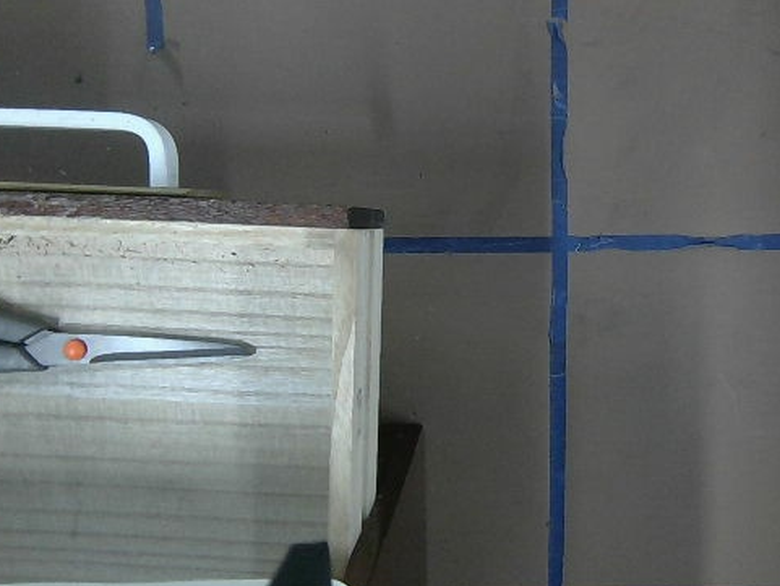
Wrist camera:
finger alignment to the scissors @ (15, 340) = Left: 239 mm / up: 10 mm.
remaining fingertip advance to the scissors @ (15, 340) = 192 mm.
